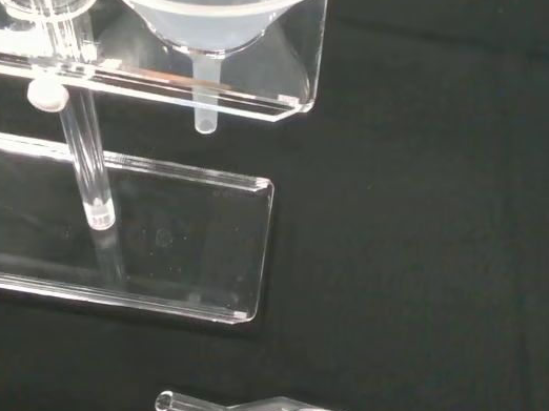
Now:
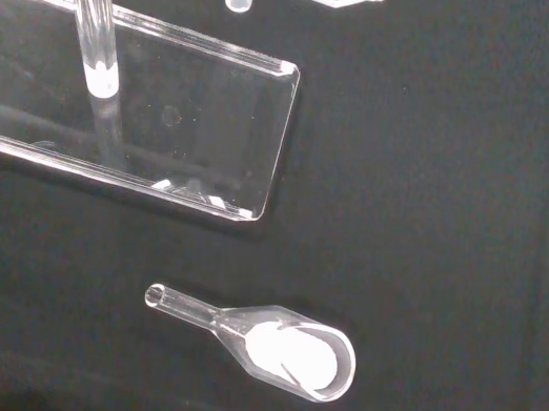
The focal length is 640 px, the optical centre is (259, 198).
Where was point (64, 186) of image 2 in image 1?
[73, 313]
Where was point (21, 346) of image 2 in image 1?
out of view
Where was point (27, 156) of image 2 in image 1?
[38, 290]
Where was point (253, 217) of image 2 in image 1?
[248, 317]
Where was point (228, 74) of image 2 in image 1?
[210, 194]
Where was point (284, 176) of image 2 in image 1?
[271, 277]
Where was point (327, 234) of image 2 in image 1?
[318, 325]
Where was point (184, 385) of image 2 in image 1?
out of view
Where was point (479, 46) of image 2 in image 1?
[428, 143]
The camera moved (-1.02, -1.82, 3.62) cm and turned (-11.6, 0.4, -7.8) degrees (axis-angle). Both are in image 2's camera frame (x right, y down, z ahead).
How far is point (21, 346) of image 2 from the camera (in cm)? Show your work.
Match in image 1: out of view, so can't triangulate
Depth by eye ≈ 29.9 cm
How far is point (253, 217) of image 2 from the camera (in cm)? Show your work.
Match in image 1: (248, 317)
Lens distortion: small
Corrected for the turn = (248, 317) rotated by (11.6, -0.4, 7.8) degrees = (237, 184)
Shift in y = 184 − 217 = -33 px
Pixels from centre = 184 − 198 = -14 px
Depth = (focal length × move down − pixels from centre × move ahead) ÷ shift = (640 × (-1.82) − (-14) × 3.62) ÷ (-33) = (-1164.8 − (-50.68)) ÷ (-33) = -1114.12 ÷ (-33) = 33.8 cm
